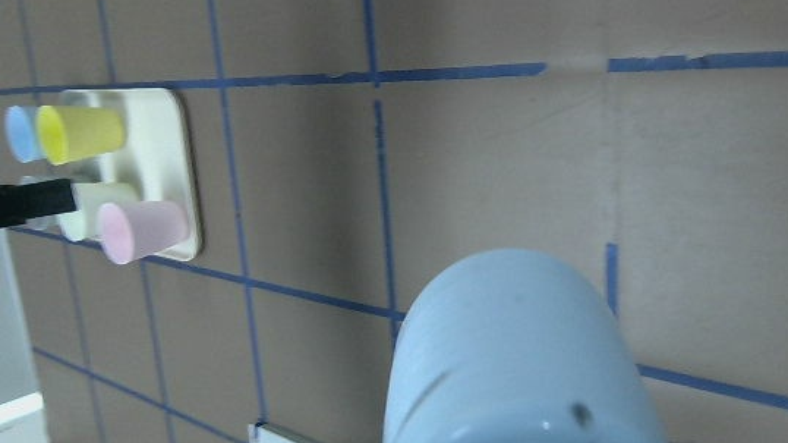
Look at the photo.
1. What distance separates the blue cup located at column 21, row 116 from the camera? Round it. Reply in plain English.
91 cm, roughly.
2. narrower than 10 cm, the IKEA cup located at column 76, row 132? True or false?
True
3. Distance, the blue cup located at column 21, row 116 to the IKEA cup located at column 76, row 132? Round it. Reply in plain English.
11 cm or so.
